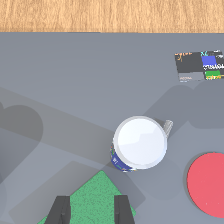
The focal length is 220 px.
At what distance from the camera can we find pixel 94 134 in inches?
13.64

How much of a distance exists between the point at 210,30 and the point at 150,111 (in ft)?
3.212

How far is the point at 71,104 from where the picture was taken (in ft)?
1.180

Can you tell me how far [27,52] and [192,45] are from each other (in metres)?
0.296

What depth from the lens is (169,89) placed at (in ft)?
1.228

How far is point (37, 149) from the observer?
33.6 centimetres

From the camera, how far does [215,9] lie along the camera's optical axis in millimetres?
1173

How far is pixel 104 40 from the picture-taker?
39.7cm

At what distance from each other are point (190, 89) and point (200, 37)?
0.351 feet

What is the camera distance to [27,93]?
1.187 ft

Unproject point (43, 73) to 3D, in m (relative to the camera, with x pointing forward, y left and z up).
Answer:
(0.373, 0.118, 0.066)

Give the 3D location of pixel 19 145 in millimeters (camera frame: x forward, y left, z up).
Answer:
(337, 145, -53)

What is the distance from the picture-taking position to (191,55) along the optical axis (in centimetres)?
39.4

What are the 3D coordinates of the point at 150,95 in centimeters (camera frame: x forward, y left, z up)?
(37.0, -6.6, 2.8)

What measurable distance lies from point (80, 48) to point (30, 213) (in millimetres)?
280

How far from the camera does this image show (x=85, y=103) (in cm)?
36.1
